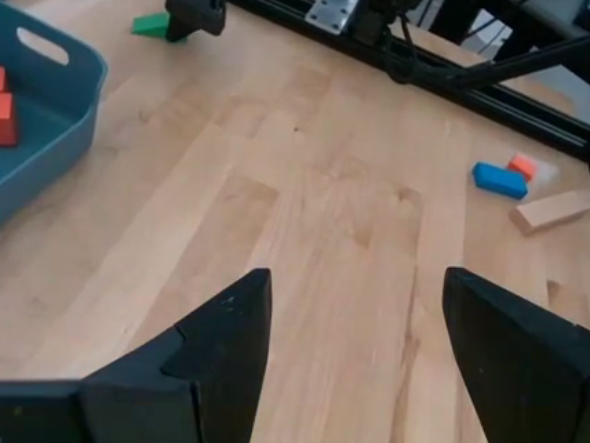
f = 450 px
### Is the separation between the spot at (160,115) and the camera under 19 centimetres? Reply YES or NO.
NO

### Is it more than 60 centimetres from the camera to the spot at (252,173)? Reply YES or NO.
NO

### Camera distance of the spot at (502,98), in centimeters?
~61.5 centimetres

